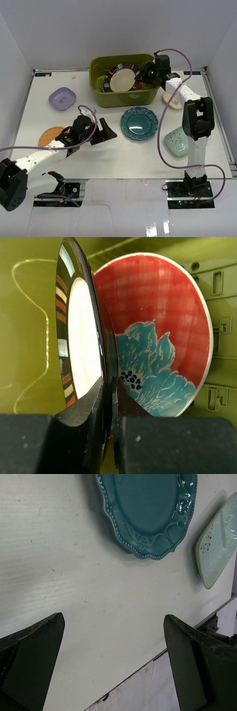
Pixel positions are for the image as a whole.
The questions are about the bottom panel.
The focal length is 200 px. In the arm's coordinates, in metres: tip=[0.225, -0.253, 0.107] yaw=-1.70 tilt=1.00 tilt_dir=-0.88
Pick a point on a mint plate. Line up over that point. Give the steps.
Mint plate: at (218, 539)
Where the gripper would land: (55, 599)
Error right in the picture ≈ 0.396 m
Error up in the picture ≈ 0.079 m
Picture right, in the arm's axes = (cos(yaw), sin(yaw)) = (cos(-1.70), sin(-1.70)) = (-0.129, -0.992)
Picture up, in the arm's axes = (-sin(yaw), cos(yaw)) = (0.992, -0.129)
Move = error right · picture right + error up · picture up = 0.396 · (-0.129, -0.992) + 0.079 · (0.992, -0.129) = (0.027, -0.403) m
New position = tip + move = (0.225, -0.253) + (0.027, -0.403) = (0.252, -0.656) m
Distance to move = √(0.027² + (-0.403)²) = 0.404 m
Lined up before moving (within 0.02 m)? 0.404 ≥ 0.02, so no
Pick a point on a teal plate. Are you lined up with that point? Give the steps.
Teal plate: at (149, 512)
Where the gripper would land: (55, 599)
Error right in the picture ≈ 0.139 m
Error up in the picture ≈ 0.103 m
Picture right, in the arm's axes = (cos(yaw), sin(yaw)) = (cos(-1.70), sin(-1.70)) = (-0.129, -0.992)
Picture up, in the arm's axes = (-sin(yaw), cos(yaw)) = (0.992, -0.129)
Move = error right · picture right + error up · picture up = 0.139 · (-0.129, -0.992) + 0.103 · (0.992, -0.129) = (0.084, -0.151) m
New position = tip + move = (0.225, -0.253) + (0.084, -0.151) = (0.309, -0.404) m
Distance to move = √(0.084² + (-0.151)²) = 0.173 m
Lined up (within 0.02 m)? 0.173 ≥ 0.02, so no
